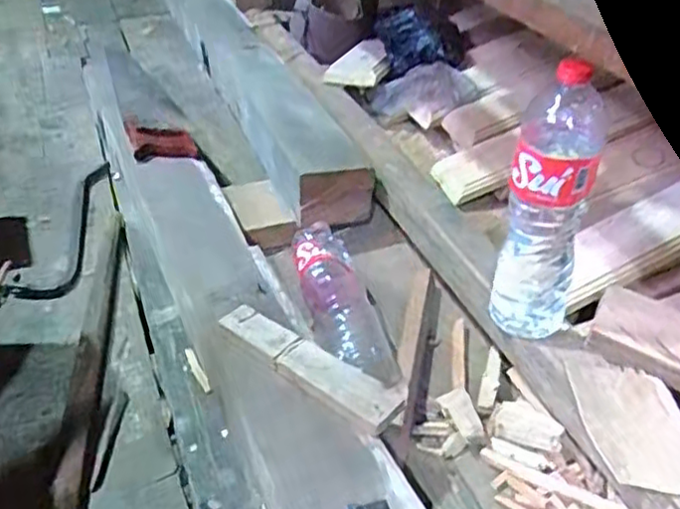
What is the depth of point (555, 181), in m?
0.689
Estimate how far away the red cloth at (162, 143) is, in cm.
112.7
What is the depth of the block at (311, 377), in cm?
73.4
